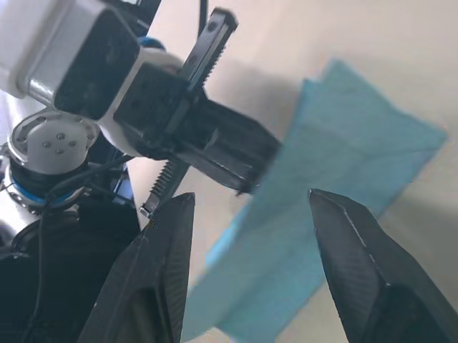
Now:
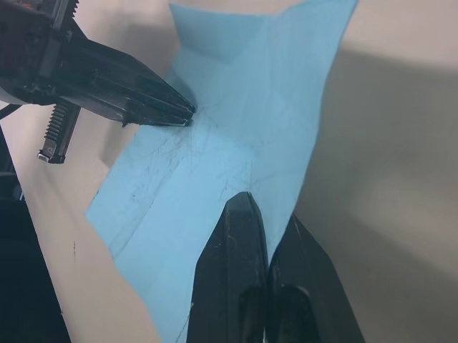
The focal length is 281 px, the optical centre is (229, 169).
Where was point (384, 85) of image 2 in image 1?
out of view
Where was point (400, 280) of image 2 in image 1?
out of view
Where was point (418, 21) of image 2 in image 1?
out of view
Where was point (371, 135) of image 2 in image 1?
out of view
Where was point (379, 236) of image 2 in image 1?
out of view
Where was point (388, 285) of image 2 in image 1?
out of view
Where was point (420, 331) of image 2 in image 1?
out of view
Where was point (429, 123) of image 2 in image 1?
out of view
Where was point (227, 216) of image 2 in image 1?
on the gripper
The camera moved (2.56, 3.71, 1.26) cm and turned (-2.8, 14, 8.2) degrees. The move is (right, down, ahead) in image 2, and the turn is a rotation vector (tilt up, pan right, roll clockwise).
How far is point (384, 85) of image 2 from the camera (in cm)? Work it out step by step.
Match in image 1: out of view, so can't triangulate
Depth ≈ 9.1 cm
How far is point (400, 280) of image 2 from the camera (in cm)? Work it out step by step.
Match in image 1: out of view, so can't triangulate
Depth ≈ 8.0 cm
